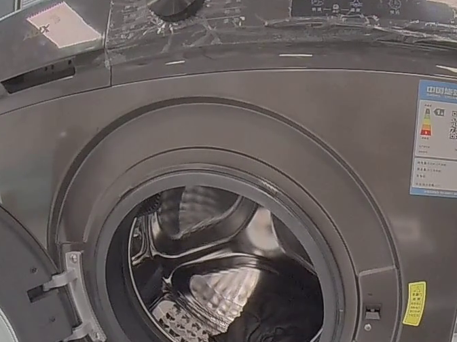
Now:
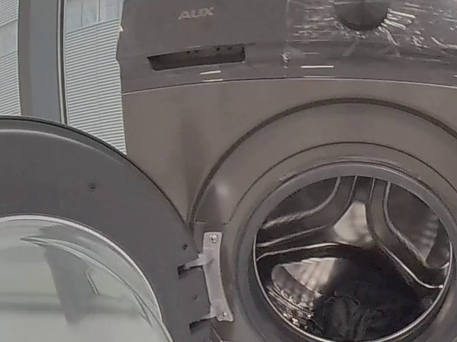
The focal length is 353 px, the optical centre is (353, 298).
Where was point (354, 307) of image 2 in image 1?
[254, 325]
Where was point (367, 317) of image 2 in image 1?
[265, 336]
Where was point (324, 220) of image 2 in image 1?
[232, 228]
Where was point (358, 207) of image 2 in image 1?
[264, 215]
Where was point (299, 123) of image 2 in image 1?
[132, 132]
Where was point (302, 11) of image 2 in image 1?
[122, 12]
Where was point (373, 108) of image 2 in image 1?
[202, 108]
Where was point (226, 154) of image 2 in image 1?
[72, 172]
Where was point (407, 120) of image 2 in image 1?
[240, 116]
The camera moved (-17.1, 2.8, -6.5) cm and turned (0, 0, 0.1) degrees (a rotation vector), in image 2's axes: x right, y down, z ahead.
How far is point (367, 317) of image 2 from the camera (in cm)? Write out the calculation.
Match in image 1: (265, 336)
Lens distortion: small
With the camera's turn undone = (265, 336) rotated by (0, 0, -0.1) degrees = (265, 336)
Shift in x = 265 - 367 = -102 px
Pixels from centre = 265 - 353 = -88 px
Depth = (focal length · move right - pixels from centre · move ahead) / shift = (353 · (-17.1) - (-88) · (-6.5)) / (-102) = (-6036.3 - 572) / (-102) = -6608.3 / (-102) = 64.8 cm
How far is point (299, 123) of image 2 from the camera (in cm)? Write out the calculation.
Match in image 1: (132, 132)
Lens distortion: too large to triangulate
Depth by eye ≈ 38.1 cm
